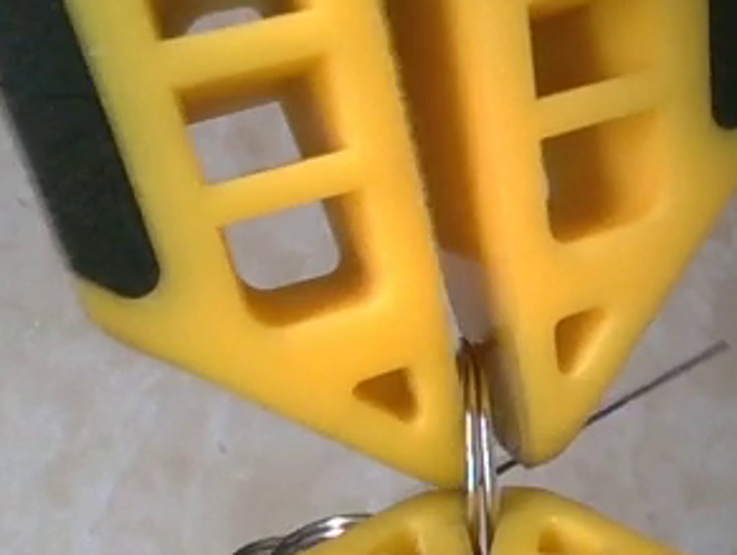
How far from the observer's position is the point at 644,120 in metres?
0.078

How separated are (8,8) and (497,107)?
0.034 meters

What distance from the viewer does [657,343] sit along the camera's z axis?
0.558 meters

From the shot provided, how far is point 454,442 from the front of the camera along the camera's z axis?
0.283 feet

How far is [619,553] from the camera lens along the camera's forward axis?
7.8cm

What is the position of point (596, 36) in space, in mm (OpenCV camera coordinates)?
(18, -19, 78)

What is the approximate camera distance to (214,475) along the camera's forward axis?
0.497m

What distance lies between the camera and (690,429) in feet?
1.786

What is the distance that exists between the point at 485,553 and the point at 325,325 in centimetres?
2.2

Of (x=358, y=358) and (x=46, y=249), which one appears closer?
(x=358, y=358)

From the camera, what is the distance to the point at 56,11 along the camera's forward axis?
64 millimetres

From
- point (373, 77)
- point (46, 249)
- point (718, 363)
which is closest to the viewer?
point (373, 77)

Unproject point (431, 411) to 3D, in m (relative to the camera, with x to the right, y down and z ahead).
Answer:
(0.005, 0.011, 0.084)

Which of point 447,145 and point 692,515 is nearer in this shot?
point 447,145

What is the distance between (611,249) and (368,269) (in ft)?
0.066

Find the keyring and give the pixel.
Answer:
(474, 427)

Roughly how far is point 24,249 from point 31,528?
0.438 ft

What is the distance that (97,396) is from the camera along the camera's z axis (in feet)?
1.642
